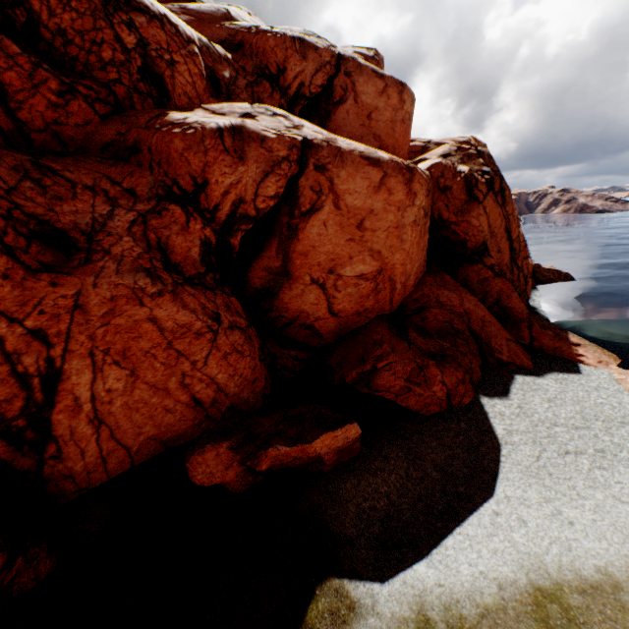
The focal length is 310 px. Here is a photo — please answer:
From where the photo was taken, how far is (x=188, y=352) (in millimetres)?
12555

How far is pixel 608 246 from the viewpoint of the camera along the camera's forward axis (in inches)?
2216

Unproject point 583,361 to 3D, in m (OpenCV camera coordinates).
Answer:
(17.37, 3.02, 20.33)

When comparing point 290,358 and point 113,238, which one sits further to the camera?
point 290,358

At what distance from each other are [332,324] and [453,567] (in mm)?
11613

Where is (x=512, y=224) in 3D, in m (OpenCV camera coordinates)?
(17.33, -7.87, 27.52)

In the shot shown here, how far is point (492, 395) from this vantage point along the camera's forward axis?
50.8 feet

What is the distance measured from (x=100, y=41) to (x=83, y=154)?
560cm

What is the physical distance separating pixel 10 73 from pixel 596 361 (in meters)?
34.3

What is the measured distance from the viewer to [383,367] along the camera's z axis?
15.4 meters

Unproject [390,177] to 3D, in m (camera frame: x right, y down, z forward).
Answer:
(4.30, -7.73, 17.73)

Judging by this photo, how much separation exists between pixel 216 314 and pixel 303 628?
10339 mm

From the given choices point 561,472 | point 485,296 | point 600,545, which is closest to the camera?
point 600,545

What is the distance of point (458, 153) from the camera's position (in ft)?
88.0

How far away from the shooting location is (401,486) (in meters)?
11.6

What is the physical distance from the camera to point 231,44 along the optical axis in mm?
23594

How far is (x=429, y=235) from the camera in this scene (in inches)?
930

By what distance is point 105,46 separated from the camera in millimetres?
14453

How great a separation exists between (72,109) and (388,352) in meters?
18.3

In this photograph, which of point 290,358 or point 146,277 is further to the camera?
point 290,358

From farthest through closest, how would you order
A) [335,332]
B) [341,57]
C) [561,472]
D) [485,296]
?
[341,57]
[485,296]
[335,332]
[561,472]

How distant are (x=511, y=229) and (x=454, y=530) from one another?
25785 millimetres

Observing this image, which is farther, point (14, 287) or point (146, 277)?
point (146, 277)
